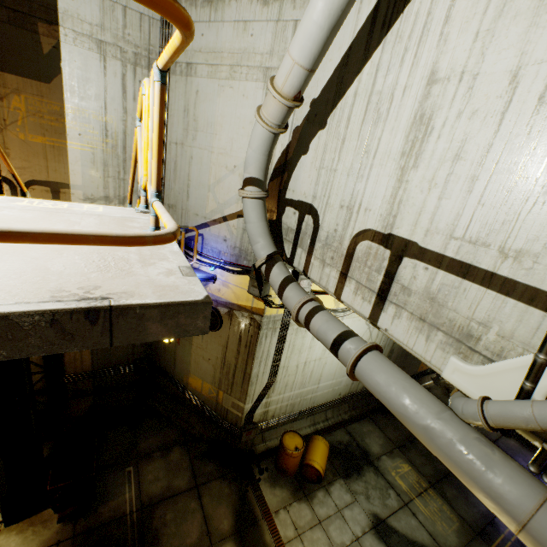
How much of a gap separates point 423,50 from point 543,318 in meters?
3.47

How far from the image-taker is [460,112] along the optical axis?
3.16 metres

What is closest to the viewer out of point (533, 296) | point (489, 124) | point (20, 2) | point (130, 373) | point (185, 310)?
point (185, 310)

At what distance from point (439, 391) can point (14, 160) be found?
19.2 meters

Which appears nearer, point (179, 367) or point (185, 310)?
point (185, 310)

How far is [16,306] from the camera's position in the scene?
1188mm

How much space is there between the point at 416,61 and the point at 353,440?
38.7 feet

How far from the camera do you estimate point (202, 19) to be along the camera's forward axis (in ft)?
20.9

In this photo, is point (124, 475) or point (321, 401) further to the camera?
point (321, 401)

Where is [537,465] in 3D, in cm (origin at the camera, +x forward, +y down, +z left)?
(252, 176, -243)

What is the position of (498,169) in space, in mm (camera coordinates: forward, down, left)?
(2854, -1083, -2350)

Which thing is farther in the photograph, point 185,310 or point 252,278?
point 252,278

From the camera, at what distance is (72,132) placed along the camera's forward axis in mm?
6832

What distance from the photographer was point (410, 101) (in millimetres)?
3678

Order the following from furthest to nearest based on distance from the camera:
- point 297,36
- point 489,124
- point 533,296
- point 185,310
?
point 297,36, point 489,124, point 533,296, point 185,310

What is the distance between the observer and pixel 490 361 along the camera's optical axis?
2.94 metres

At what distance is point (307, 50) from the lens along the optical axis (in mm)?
3746

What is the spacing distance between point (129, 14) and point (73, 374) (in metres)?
10.4

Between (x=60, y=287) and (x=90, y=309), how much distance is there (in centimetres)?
28

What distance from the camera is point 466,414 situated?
9.30ft

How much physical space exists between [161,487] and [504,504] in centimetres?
882

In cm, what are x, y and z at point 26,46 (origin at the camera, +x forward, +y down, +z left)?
(593, -492, 535)

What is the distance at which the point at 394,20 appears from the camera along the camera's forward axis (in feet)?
12.7
